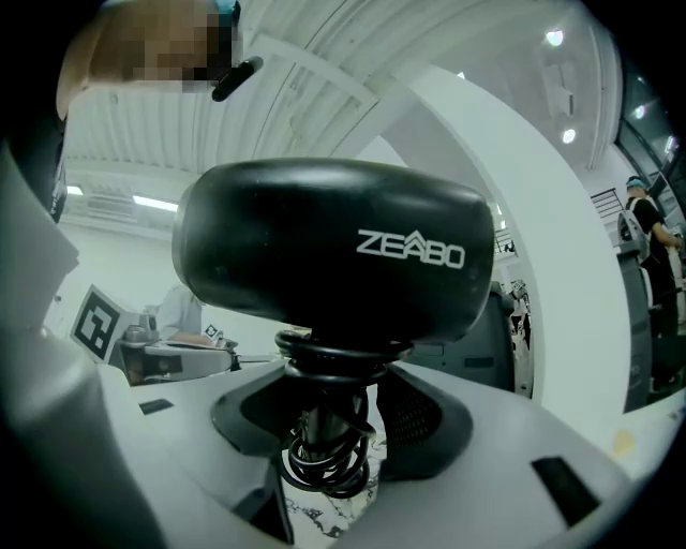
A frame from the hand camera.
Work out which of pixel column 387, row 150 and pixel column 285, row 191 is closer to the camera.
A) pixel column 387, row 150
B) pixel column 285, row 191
B
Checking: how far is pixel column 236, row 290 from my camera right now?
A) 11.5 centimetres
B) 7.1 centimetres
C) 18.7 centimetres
B
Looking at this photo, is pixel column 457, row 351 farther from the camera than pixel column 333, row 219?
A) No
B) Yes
B
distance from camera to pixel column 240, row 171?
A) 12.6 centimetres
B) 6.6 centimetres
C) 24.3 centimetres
B
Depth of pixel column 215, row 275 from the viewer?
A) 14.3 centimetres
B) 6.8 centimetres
B
